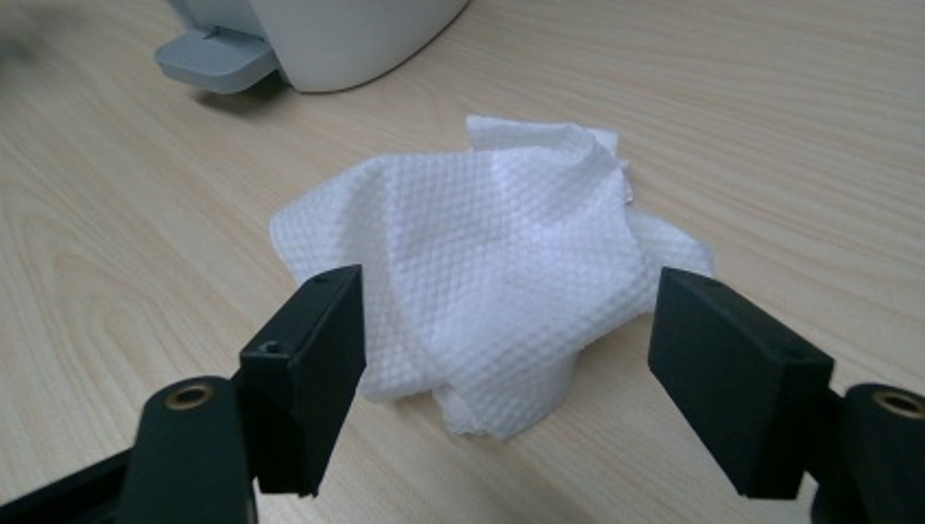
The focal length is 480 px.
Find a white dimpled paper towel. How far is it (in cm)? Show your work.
Location: (505, 249)
Edge pixels: (434, 153), (569, 380)
Size in the image = √((569 - 434)² + (380 - 153)²) = 264 px
Real size ≈ 8.1 cm
Depth = focal length × real size / size in the image = 480 × 8.1 / 264 = 14.7 cm
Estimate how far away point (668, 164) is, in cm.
21.0
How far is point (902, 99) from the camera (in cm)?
22.0
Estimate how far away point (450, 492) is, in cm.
13.8
